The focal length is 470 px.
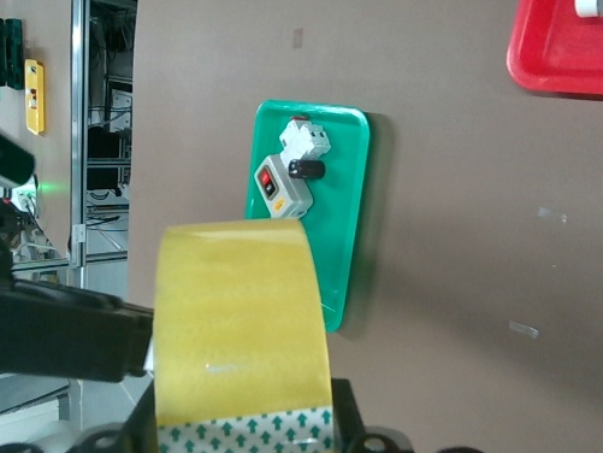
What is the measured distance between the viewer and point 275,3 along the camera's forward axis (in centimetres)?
79.2

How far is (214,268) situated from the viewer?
0.139 metres

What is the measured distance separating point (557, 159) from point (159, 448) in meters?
0.477

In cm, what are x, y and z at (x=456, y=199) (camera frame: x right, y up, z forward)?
(18.5, 3.2, 56.1)

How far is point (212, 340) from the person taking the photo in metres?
0.127

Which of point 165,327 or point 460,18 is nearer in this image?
point 165,327

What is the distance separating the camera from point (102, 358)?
219 millimetres

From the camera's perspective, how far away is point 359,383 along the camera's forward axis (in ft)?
2.296

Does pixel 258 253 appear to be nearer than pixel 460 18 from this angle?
Yes

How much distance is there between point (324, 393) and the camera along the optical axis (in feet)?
0.418

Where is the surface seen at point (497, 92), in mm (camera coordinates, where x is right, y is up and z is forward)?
(214, 147, 516)

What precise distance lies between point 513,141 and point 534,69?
76 mm

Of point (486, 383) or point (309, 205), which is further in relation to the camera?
point (309, 205)

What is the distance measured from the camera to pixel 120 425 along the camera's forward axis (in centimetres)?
12.4

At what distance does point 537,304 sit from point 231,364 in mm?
460

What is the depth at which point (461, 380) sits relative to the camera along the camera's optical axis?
57.0cm

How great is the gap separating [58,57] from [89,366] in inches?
79.90

